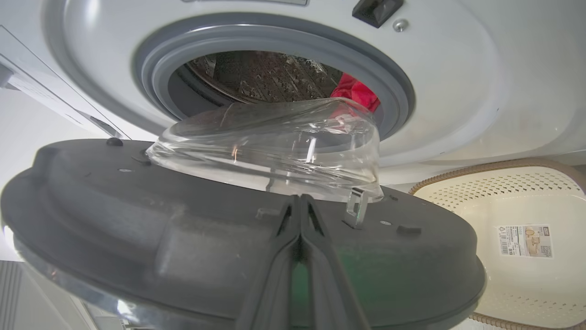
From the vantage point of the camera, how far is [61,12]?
16.1 centimetres
